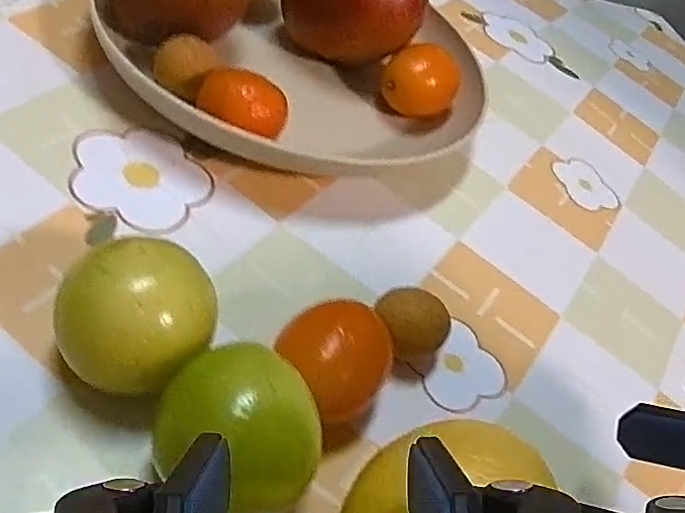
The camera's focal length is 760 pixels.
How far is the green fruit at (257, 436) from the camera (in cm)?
19.8
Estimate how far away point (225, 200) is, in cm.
29.0
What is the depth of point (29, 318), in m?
0.23
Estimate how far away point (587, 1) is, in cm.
59.2
